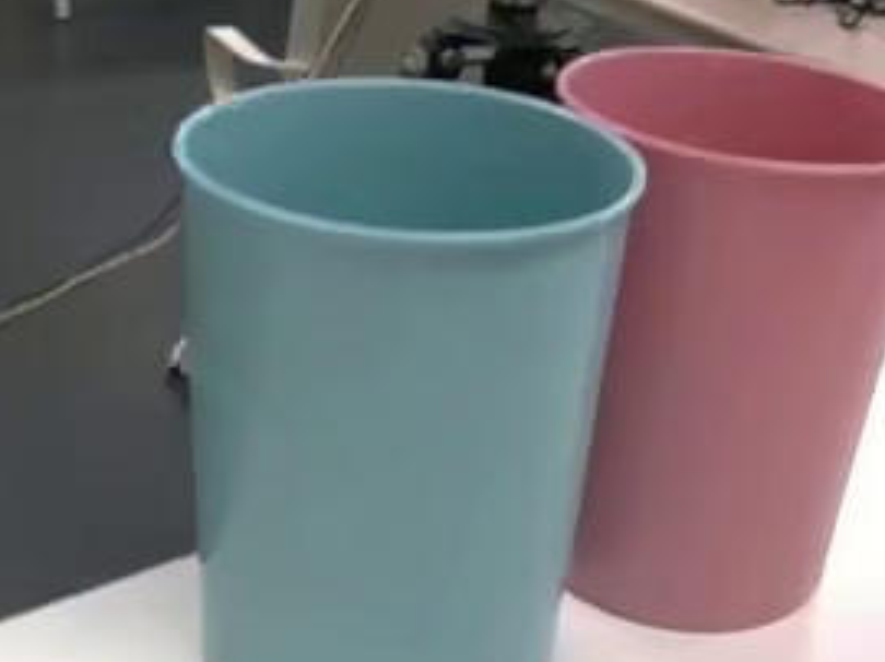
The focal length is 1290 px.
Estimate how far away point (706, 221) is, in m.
0.481
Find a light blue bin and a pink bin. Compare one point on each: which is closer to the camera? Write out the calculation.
Light blue bin: pixel (398, 434), depth ~ 41.6 cm
Pink bin: pixel (752, 339), depth ~ 50.0 cm
Depths: 41.6 < 50.0
Answer: light blue bin
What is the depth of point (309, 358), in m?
0.407
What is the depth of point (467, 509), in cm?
43.8
